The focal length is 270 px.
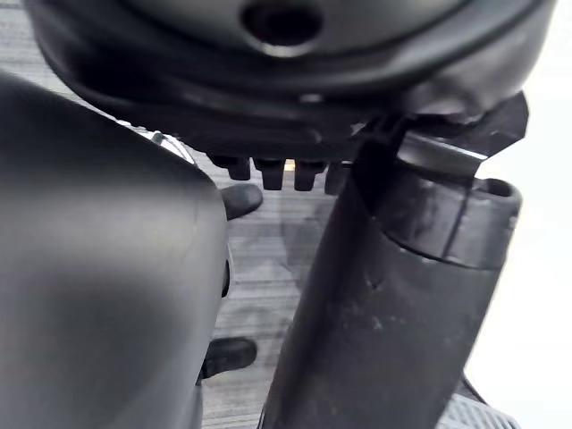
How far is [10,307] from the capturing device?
1.76 inches

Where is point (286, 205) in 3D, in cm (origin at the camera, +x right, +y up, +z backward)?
(-2.7, 5.4, -62.6)

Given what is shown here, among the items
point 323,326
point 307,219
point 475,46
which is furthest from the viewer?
point 307,219

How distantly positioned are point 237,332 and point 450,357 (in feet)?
2.117

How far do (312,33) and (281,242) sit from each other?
599mm

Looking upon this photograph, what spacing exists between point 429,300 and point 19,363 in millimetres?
75

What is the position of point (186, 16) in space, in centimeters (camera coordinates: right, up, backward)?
(-1.6, 3.0, -3.7)

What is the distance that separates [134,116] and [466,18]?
62mm

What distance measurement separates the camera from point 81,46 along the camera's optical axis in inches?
1.66

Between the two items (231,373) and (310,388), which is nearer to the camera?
(310,388)

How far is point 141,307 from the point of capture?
0.221 ft

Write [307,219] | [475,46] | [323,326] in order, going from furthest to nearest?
1. [307,219]
2. [323,326]
3. [475,46]

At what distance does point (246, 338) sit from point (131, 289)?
0.630m

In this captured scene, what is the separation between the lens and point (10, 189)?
1.82 inches

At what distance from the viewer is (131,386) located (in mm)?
80

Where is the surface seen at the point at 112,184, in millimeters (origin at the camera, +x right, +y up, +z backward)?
(-44, 10, -62)

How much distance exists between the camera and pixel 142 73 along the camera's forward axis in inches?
1.77

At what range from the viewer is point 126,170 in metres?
0.066

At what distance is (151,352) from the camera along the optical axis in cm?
7.4

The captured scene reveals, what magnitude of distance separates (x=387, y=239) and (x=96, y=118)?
75 millimetres

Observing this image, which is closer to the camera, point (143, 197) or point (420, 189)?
point (420, 189)

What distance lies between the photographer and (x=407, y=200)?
0.050m

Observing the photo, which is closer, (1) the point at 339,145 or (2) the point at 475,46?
(2) the point at 475,46
